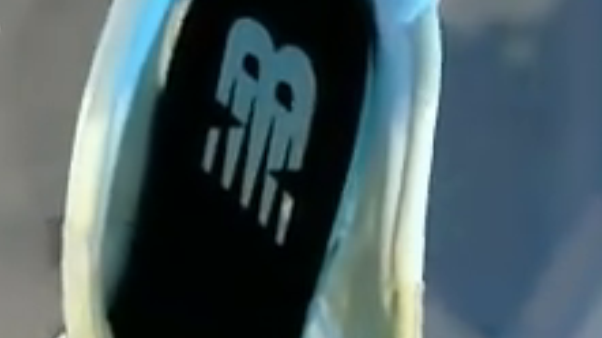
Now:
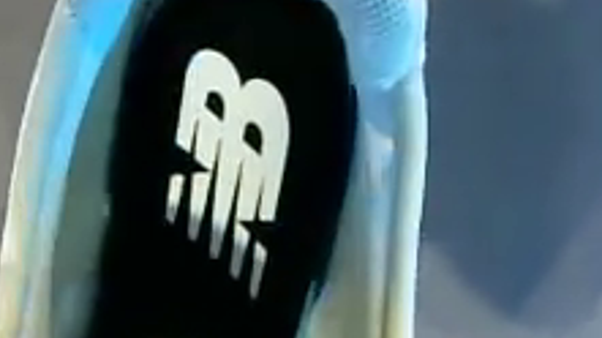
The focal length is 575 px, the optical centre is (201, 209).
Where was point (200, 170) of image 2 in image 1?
[235, 124]
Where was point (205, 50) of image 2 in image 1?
[245, 18]
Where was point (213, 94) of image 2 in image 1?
[250, 56]
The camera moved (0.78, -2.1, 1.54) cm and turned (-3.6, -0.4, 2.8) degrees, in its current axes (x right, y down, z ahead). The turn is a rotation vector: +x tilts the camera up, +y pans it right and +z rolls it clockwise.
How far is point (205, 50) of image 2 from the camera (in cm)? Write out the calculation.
In image 1: (245, 18)
Lens distortion: too large to triangulate
Depth by eye ~ 13.4 cm
